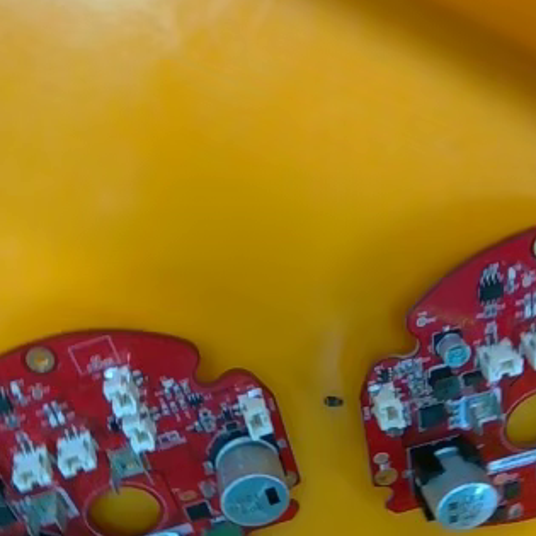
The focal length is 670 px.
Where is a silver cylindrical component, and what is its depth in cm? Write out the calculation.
Location: (250, 482)
Edges: (248, 440), (257, 526)
Size in the image = sqrt((257 - 248)**2 + (526 - 440)**2) = 86 px
Physical size ~ 2.1 cm
Depth = focal length * physical size / size in the image = 670 * 2.1 / 86 = 16.4 cm
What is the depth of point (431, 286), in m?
0.149
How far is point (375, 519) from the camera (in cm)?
19.1
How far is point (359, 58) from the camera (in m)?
0.141
